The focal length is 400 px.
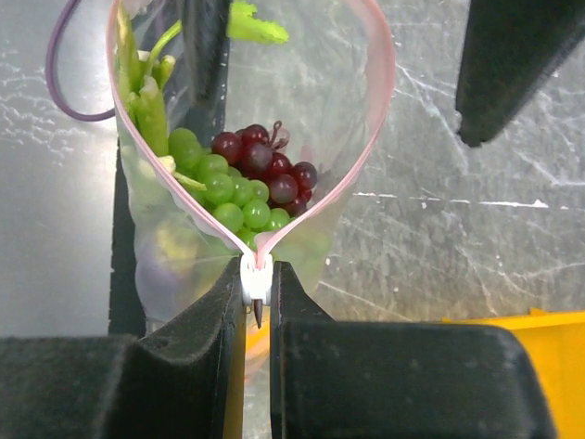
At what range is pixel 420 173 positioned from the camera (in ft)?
1.682

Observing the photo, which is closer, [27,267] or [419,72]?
[27,267]

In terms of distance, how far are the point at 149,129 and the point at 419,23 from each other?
0.448m

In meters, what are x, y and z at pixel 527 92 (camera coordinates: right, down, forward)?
(0.065, -0.035, 0.112)

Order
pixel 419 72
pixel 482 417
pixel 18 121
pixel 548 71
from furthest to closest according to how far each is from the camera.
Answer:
pixel 419 72 → pixel 18 121 → pixel 548 71 → pixel 482 417

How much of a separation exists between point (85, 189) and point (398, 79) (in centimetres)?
39.8

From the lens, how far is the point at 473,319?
0.503 meters

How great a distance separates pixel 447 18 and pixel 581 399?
512mm

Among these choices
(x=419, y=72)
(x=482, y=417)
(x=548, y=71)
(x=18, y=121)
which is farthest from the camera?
(x=419, y=72)

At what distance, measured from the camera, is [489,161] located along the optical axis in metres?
0.529

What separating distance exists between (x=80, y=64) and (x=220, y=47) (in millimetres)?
443

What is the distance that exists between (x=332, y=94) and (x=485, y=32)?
382 mm

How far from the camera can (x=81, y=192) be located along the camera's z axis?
443 millimetres

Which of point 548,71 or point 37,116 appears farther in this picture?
point 37,116

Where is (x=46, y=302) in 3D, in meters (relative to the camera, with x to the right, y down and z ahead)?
(-0.274, 0.092, 0.437)

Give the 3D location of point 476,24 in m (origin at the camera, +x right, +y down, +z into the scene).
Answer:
(0.058, -0.061, 0.127)

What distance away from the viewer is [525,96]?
0.370 feet

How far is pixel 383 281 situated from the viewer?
504mm

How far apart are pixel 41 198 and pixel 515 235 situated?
583 millimetres

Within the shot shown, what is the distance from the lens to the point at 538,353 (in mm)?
536

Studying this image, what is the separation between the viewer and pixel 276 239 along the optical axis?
134mm

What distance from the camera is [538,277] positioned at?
0.539 m

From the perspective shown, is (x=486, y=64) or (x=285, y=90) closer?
(x=486, y=64)
